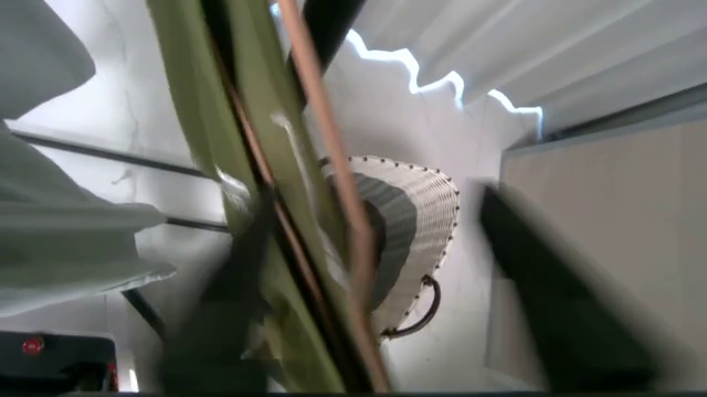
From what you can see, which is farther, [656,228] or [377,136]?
[377,136]

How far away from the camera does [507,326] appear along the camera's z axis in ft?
4.11

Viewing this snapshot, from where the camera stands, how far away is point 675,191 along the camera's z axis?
34.67 inches

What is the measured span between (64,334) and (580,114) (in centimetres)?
176.8

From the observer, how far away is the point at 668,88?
1072 mm

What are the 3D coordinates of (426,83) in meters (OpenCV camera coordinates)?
(0.278, -0.424, 1.299)

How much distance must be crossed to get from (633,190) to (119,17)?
4.983 ft

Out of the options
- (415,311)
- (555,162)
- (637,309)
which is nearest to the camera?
(415,311)

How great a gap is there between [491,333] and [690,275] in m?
0.64

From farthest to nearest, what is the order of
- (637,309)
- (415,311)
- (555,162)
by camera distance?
(555,162) > (637,309) > (415,311)

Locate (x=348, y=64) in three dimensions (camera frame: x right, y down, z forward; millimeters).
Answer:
(-7, -462, 1219)

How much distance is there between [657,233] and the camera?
89.2 cm

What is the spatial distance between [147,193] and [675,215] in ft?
4.50

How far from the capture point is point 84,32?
967 millimetres

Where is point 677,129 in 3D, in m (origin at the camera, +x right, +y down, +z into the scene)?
(0.849, -0.181, 0.912)

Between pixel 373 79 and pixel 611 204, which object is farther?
pixel 373 79

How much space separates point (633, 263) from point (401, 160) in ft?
2.37

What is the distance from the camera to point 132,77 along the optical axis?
39.23 inches

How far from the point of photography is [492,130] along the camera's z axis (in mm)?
1411

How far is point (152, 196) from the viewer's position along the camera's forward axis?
98.6cm

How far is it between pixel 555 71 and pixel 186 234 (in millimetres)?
1233

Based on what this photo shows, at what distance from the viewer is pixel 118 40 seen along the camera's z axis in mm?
995

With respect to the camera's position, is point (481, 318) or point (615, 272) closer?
point (615, 272)
